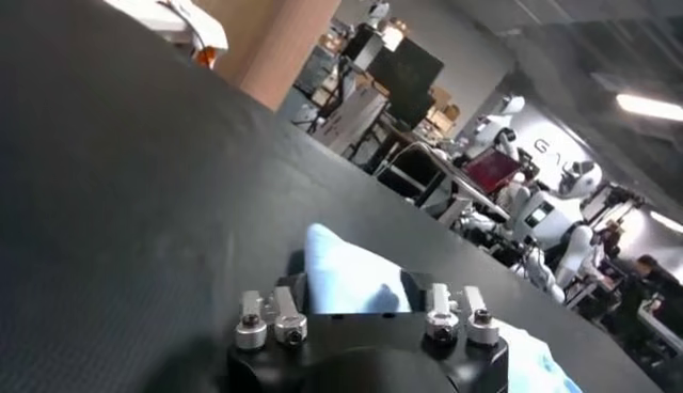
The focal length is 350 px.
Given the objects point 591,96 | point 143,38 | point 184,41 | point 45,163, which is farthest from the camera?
point 591,96

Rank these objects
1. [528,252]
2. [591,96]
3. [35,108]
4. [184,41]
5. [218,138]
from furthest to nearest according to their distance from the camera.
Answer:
[591,96] > [528,252] > [184,41] > [218,138] > [35,108]

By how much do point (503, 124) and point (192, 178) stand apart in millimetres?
3034

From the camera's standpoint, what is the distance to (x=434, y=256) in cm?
48.2

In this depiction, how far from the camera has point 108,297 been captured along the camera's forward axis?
0.510 feet

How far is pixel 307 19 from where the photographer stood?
4.629 ft

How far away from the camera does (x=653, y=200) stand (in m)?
5.70

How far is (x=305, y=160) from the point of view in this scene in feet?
1.54

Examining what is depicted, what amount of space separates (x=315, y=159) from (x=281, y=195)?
0.543 feet

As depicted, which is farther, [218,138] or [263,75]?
[263,75]

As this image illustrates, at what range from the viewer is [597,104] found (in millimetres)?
5860

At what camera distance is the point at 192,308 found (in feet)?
0.58

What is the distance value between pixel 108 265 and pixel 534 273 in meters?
1.84

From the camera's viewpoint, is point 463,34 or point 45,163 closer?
point 45,163

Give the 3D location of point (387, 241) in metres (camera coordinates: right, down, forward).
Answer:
(0.055, 0.053, 0.422)

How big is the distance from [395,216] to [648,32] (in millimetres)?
5795

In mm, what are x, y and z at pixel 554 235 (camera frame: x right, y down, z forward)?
(1134, 202, 1859)

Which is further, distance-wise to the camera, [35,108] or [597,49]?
[597,49]

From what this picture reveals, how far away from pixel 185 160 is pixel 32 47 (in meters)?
0.15

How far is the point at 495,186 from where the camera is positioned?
5.887ft

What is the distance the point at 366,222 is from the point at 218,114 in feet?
0.71

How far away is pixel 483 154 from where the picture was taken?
2.06m

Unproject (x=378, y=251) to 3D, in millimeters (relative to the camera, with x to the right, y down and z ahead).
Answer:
(39, 58, 381)
